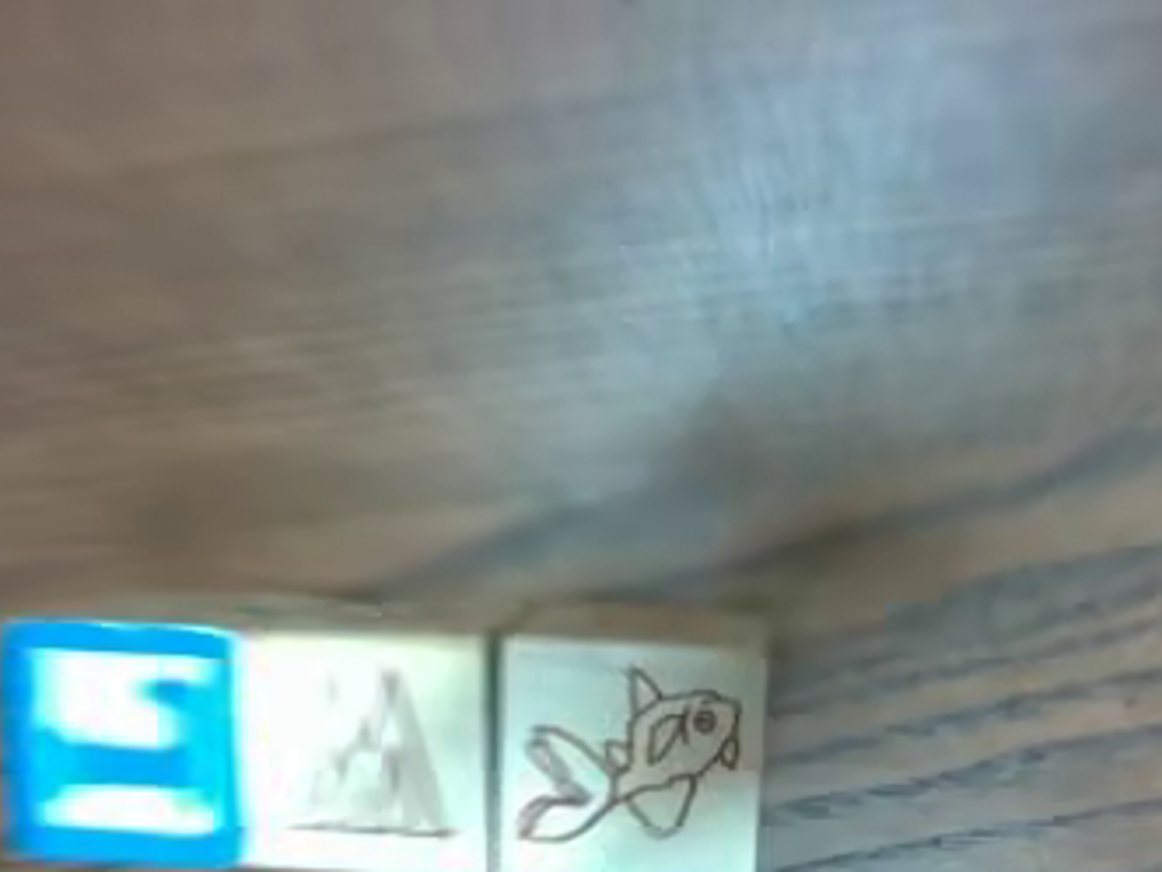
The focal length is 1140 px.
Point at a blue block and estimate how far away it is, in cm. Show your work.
Location: (120, 691)
Edges: (119, 625), (119, 863)
Apparent size = 863 − 625 = 238 px
Real size ≈ 3.0 cm
Distance = focal length × real size ÷ apparent size = 1140 × 3.0 ÷ 238 = 14.4 cm
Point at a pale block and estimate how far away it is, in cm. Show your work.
Location: (631, 684)
Edges: (497, 743), (762, 758)
Apparent size = √((762 − 497)² + (758 − 743)²) = 265 px
Real size ≈ 3.0 cm
Distance = focal length × real size ÷ apparent size = 1140 × 3.0 ÷ 265 = 12.9 cm
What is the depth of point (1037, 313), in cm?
14.3
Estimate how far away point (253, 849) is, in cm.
13.7
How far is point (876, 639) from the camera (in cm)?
15.2
